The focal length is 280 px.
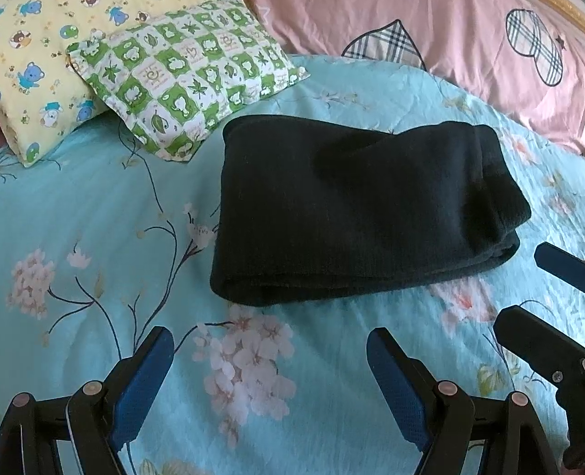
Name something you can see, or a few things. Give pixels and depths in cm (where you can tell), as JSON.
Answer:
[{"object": "green-checked pillow", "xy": [184, 75], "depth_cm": 28.6}, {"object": "yellow bear-print pillow", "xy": [46, 37]}, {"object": "black pants", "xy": [357, 208], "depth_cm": 16.5}, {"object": "turquoise flowered bedspread", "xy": [46, 238], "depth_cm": 18.6}]

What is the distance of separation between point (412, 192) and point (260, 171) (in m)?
0.099

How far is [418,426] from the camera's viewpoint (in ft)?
0.204

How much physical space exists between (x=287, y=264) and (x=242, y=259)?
23 millimetres

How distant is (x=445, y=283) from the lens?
19.0cm

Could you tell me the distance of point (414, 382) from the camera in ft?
0.247

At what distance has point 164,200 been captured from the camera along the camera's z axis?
23.6 centimetres

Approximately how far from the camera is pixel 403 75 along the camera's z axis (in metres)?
0.441

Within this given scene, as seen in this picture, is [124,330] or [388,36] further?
[388,36]

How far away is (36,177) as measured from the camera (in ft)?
0.766

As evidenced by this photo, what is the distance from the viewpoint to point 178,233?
0.209 m

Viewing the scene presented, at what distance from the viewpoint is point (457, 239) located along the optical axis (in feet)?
0.546

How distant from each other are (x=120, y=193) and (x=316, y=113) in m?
0.276

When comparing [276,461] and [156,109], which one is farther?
[156,109]

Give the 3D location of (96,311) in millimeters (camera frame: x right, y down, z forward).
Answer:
(-131, 49, 151)

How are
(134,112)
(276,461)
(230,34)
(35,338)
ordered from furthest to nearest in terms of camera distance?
(230,34) → (134,112) → (35,338) → (276,461)

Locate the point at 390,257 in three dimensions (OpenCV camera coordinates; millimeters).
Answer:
(56, 11, 154)

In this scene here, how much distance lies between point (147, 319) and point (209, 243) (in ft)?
0.243
